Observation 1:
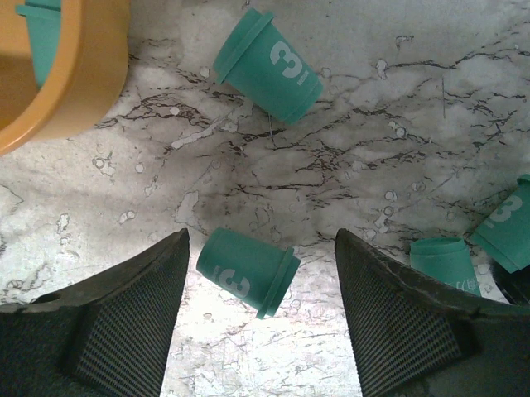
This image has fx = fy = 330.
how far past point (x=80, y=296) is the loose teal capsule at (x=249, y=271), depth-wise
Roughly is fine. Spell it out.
seven centimetres

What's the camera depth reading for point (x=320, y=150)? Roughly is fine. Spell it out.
seventeen centimetres

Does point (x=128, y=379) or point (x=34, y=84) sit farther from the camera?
point (x=34, y=84)

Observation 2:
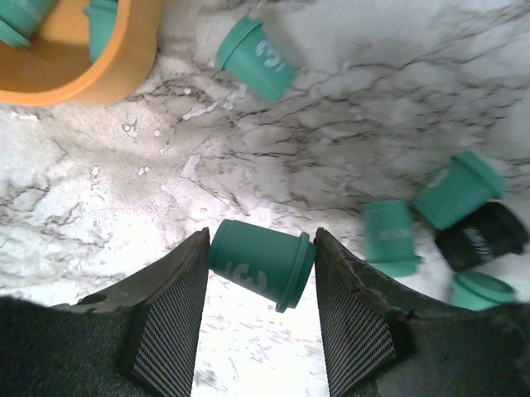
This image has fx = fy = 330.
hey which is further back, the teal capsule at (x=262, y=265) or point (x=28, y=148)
point (x=28, y=148)

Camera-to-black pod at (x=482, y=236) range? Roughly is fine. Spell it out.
nineteen centimetres

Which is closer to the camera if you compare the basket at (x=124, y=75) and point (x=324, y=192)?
the basket at (x=124, y=75)

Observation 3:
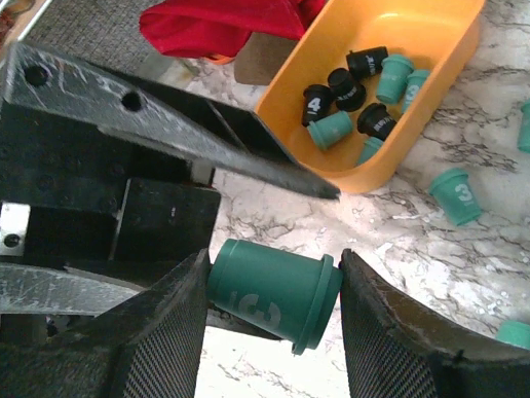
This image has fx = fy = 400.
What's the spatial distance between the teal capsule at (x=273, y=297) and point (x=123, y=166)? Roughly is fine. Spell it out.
eight centimetres

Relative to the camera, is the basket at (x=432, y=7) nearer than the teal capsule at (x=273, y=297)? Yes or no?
no

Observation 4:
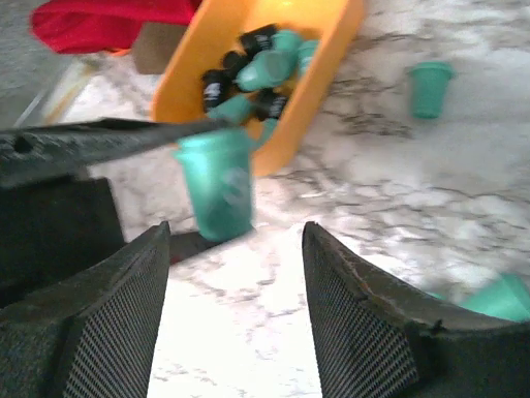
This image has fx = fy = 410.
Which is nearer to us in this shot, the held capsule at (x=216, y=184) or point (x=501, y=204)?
the held capsule at (x=216, y=184)

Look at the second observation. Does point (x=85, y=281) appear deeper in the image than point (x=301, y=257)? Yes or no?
yes

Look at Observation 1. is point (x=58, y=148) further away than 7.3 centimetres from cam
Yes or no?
yes

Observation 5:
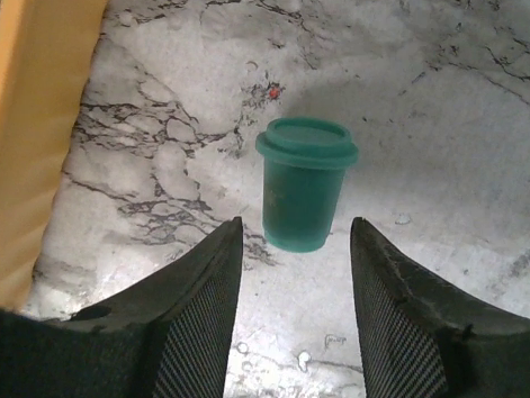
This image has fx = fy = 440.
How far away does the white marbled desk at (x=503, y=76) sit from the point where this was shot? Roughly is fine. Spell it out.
sixteen centimetres

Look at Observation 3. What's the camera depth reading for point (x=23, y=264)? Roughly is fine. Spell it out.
fifteen centimetres

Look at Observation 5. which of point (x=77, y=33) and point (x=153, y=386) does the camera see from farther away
point (x=77, y=33)

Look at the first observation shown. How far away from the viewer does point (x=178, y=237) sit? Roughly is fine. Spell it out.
thirteen centimetres

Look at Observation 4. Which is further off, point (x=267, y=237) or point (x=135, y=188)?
point (x=135, y=188)

